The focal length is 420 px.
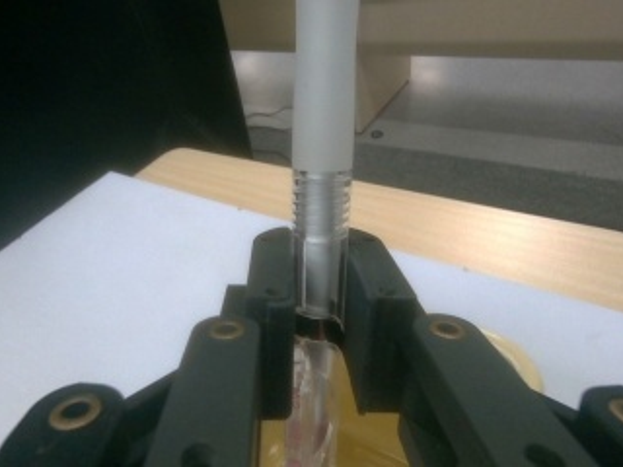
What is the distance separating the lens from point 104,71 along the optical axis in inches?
36.49

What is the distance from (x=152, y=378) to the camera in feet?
0.86

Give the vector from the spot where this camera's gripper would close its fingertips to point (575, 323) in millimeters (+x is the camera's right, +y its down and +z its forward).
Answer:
(153, 46, 146)

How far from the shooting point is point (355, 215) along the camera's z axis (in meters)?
0.39

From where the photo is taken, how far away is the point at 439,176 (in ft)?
5.05

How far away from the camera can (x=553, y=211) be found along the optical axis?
1.34 meters

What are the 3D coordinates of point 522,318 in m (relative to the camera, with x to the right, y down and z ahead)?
(0.126, 0.051, 0.265)

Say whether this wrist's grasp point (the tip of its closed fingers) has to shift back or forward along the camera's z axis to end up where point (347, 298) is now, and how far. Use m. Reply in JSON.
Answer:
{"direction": "back", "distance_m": 0.024}

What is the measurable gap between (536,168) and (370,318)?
163.2cm

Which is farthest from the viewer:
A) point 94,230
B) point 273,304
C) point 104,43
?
point 104,43

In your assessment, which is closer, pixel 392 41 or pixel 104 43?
pixel 104 43

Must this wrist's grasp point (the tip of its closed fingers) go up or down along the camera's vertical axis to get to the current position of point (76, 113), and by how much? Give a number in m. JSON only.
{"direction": "up", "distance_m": 0.271}

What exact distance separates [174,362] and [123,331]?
0.175 ft

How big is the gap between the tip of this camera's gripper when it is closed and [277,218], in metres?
0.26

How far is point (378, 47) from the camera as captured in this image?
4.873 feet

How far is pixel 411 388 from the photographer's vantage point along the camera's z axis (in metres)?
0.07

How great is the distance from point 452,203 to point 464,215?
18 mm

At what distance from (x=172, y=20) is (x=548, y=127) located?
1405 millimetres

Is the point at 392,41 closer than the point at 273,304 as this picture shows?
No

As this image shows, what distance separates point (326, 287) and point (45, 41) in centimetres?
96.9

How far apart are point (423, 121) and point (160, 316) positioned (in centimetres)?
171.3

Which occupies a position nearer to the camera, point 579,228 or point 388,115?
point 579,228

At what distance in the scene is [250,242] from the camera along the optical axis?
35.2 cm

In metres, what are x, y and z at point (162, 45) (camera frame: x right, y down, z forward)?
(-0.384, -0.485, 1.058)

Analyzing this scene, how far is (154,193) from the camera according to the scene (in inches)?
16.70

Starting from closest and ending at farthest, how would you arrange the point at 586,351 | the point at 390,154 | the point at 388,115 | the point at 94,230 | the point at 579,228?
the point at 586,351 < the point at 579,228 < the point at 94,230 < the point at 390,154 < the point at 388,115

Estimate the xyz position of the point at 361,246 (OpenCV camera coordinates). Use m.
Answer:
(0.011, 0.003, 0.095)
